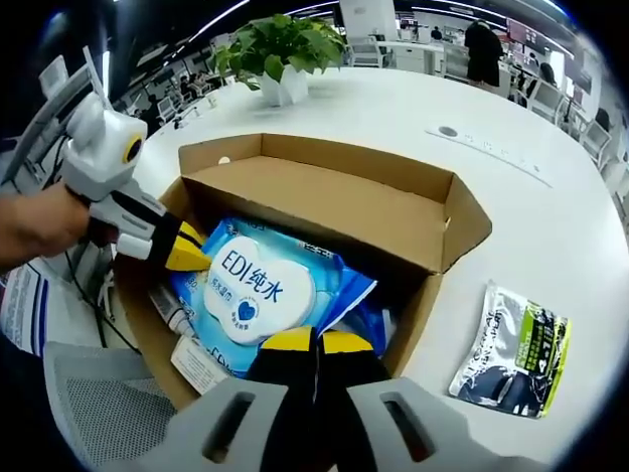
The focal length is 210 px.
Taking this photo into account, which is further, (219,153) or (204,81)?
(204,81)

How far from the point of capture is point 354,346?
85 mm

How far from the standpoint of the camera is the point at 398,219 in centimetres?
15.5

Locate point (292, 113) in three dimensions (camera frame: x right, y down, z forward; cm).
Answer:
(-5.9, -32.5, 49.2)

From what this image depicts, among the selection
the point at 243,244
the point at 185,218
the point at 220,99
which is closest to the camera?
the point at 243,244

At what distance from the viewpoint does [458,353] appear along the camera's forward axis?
134 millimetres

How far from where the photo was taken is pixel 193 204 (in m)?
0.26

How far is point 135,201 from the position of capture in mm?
150

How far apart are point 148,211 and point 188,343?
0.13m

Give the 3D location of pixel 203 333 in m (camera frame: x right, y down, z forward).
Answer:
(-0.092, 0.081, 0.145)

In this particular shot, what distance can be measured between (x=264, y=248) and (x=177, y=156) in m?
0.59

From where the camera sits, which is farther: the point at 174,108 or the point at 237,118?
the point at 174,108

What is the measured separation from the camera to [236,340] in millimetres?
129

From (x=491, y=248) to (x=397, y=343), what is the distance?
0.598ft

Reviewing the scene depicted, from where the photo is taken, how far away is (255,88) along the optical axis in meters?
0.59

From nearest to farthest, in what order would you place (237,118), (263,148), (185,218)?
(185,218) < (263,148) < (237,118)

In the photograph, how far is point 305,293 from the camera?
0.13 m

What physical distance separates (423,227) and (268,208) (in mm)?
119

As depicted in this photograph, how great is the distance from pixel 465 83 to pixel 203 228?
3088 millimetres

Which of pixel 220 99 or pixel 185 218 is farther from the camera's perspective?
pixel 220 99

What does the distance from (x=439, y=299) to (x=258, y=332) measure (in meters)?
0.16

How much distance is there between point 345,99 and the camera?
0.49 m

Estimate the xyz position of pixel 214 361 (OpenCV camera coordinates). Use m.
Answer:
(-0.071, 0.090, 0.120)
